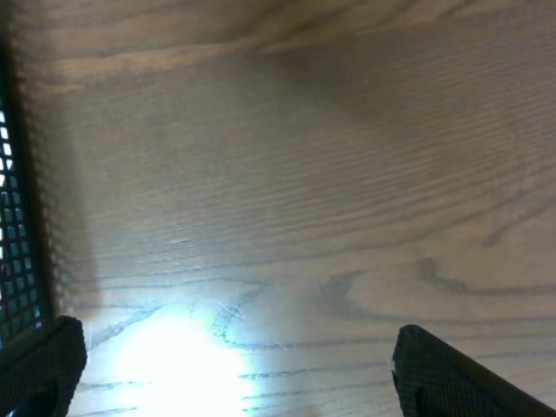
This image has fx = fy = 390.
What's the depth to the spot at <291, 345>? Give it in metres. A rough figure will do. 0.31 m
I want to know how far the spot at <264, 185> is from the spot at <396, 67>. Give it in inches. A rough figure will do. 5 in
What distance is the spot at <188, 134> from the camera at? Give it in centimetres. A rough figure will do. 30 cm
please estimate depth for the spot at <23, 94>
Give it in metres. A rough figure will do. 0.29 m
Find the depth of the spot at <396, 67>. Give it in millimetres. 309 mm
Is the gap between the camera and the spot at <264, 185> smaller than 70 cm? Yes
